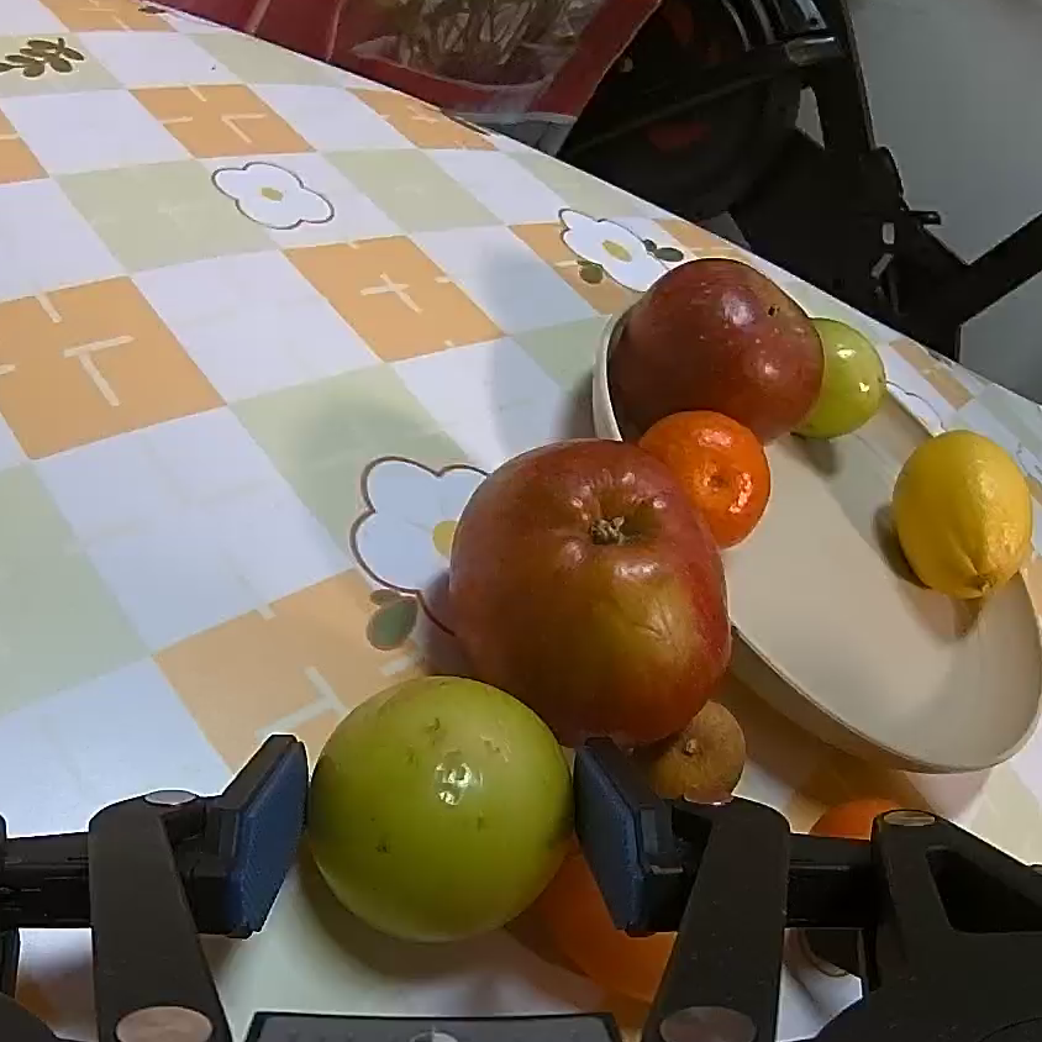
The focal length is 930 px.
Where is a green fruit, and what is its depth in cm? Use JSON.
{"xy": [437, 824], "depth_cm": 13.5}
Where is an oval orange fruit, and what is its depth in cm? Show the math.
Location: (717, 461)
Opposite edges: (676, 414), (759, 518)
Apparent span = √((759 - 676)² + (518 - 414)²) = 133 px
True span ≈ 3.7 cm
Distance from the camera = focal length · true span / apparent span = 930 · 3.7 / 133 = 25.9 cm
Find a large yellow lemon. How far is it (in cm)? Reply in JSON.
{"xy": [958, 494], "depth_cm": 28.2}
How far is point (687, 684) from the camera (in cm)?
17.3
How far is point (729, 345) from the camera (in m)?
0.25
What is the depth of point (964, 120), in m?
1.15
